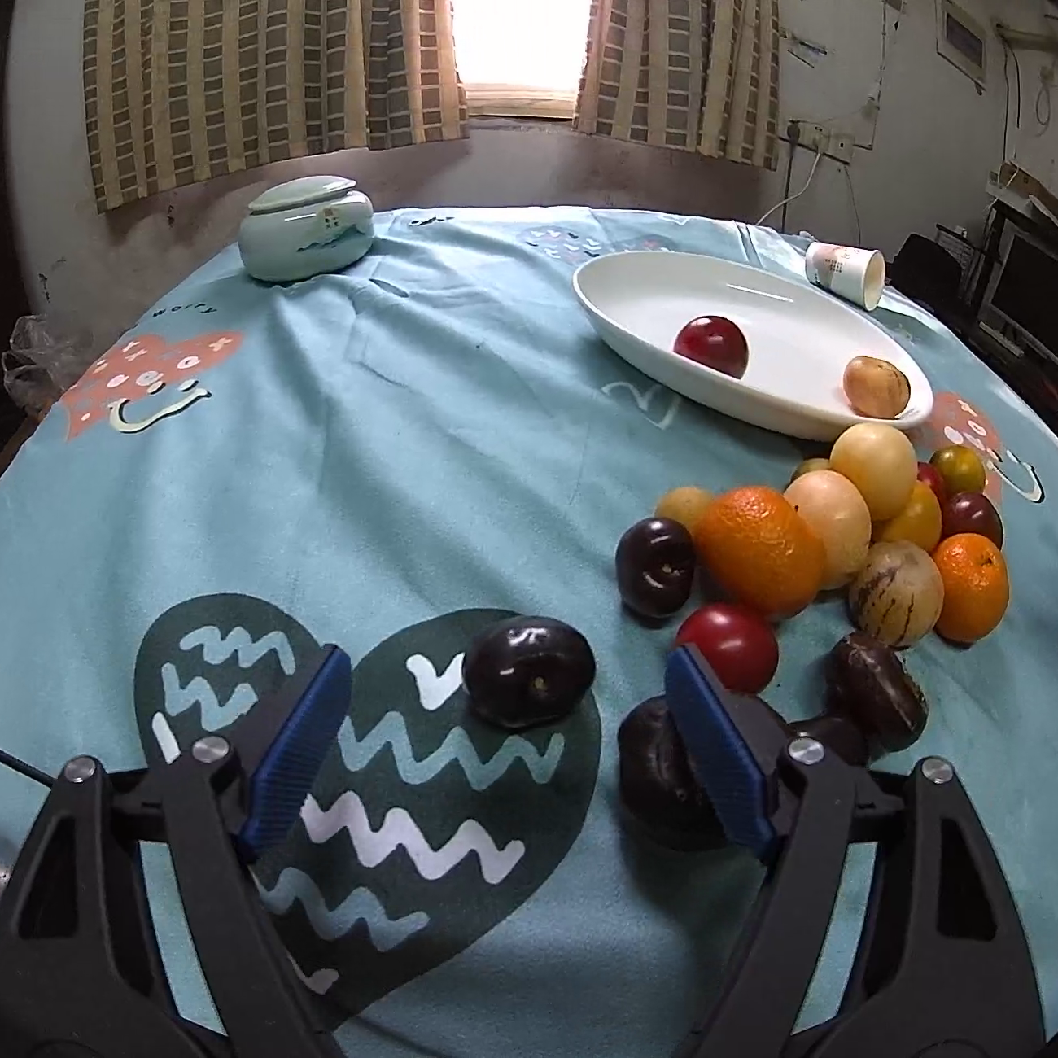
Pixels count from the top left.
Which side of the celadon lidded jar seen at (308, 228), right or left in the image, would need padding to protect it from a sideways knock against the tan fruit seen at (876, 386)?
right
If every pixel's x were replaced by width minus x, which side would the red plum seen at (710, 344) land on, left or right?
left
Which side of the celadon lidded jar seen at (308, 228) is the dark plum seen at (529, 671) on, left or right?
right
Taking horizontal pixel position as a number rising toward the right, does the dark plum seen at (529, 671) score lower than the red plum seen at (710, 344)?
yes
Which of the red plum seen at (710, 344) or the dark plum seen at (529, 671) would a ball rolled straight from the camera at constant speed take longer to hit, if aimed at each in turn?
the red plum
